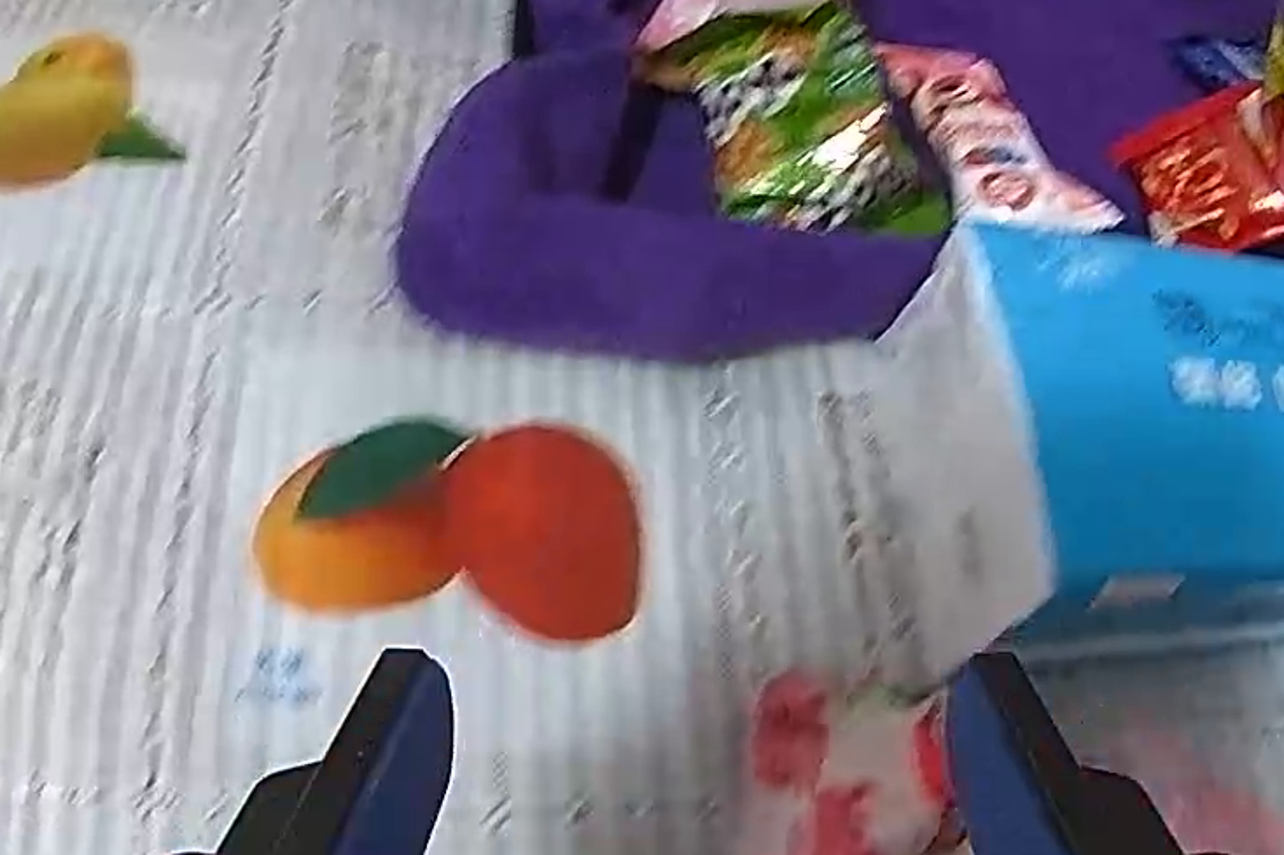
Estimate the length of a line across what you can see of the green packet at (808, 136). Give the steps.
Real size ~ 4.7 cm
Opposite edges: (715, 182), (887, 98)
Size in pixels = sqrt((887 - 715)**2 + (182 - 98)**2) = 191 px
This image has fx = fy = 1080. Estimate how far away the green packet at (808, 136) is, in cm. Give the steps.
Distance = focal length * real size / size in pixels = 1080 * 4.7 / 191 = 26.6 cm
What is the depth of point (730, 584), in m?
0.23
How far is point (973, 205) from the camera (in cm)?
25.2
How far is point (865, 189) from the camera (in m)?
0.26
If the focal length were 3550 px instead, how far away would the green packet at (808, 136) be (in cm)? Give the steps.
Distance = focal length * real size / size in pixels = 3550 * 4.7 / 191 = 87.4 cm
